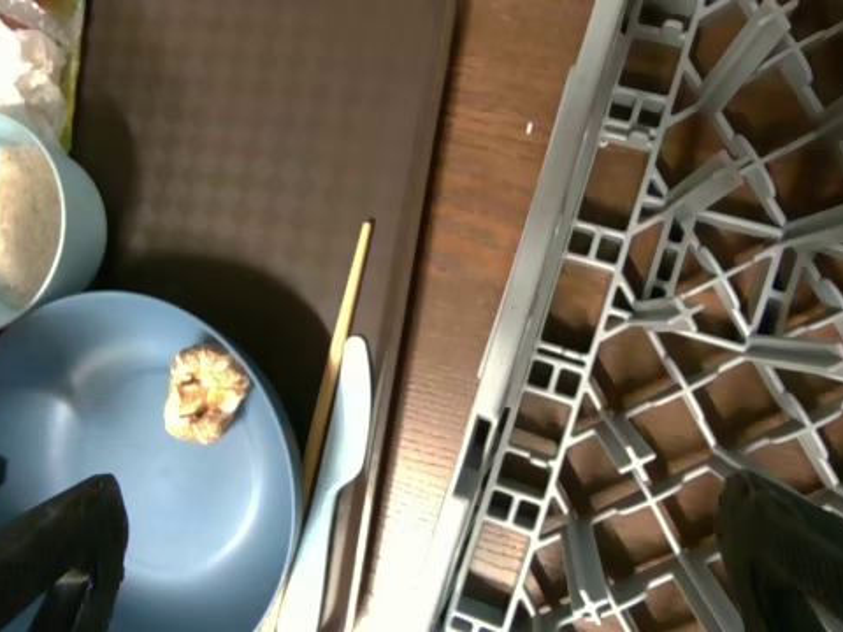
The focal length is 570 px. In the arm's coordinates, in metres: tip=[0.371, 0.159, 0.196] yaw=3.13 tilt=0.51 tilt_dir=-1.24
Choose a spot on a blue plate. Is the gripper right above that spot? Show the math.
Blue plate: at (58, 411)
Spot straight below the gripper: (484, 428)
Offset right in the image ≈ -0.253 m
Offset up in the image ≈ -0.011 m (measured parallel to the ground, though from here the point appears above the landing spot)
Image right, in the arm's axes = (cos(yaw), sin(yaw)) = (cos(3.13), sin(3.13)) = (-1.000, 0.012)
Image up, in the arm's axes = (-sin(yaw), cos(yaw)) = (-0.012, -1.000)
Move = offset right × image right + offset up × image up = -0.253 × (-1.000, 0.012) + (-0.011) × (-0.012, -1.000) = (0.253, 0.008) m
Goal = tip + move = (0.371, 0.159) + (0.253, 0.008) = (0.624, 0.167) m
Distance to move = √(0.253² + 0.008²) = 0.253 m
Lined up (within 0.02 m)? 0.253 ≥ 0.02, so no
